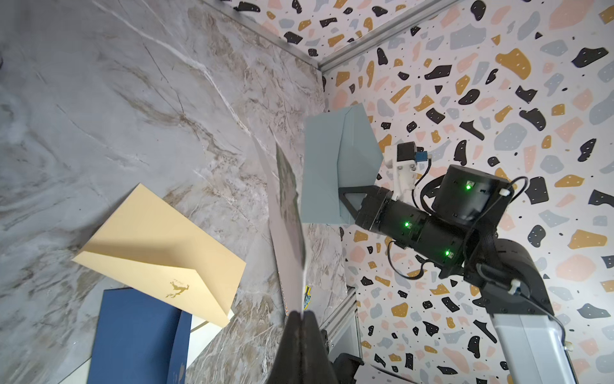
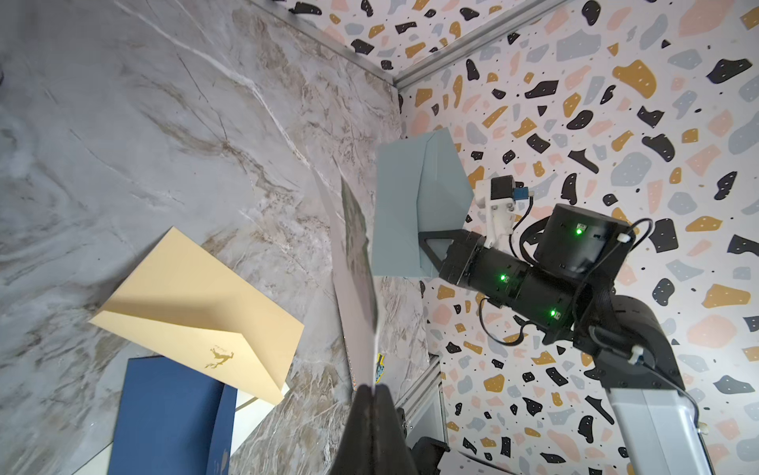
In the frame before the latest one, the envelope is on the left.
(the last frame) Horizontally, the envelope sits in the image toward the left.
